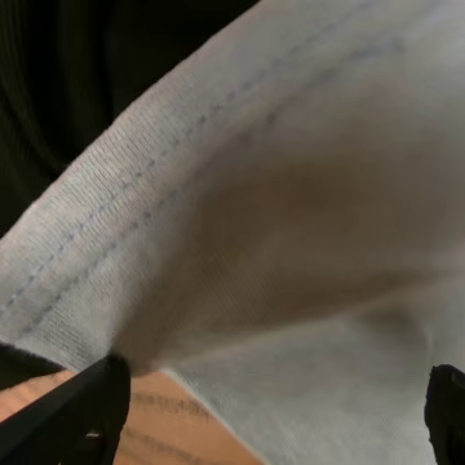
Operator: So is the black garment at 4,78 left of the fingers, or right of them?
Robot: Going by the photo, left.
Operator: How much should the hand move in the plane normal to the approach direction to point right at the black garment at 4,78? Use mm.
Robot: Move the gripper 51 millimeters left and 64 millimeters up.
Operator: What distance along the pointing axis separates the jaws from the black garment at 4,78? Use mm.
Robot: 11 millimeters or so.
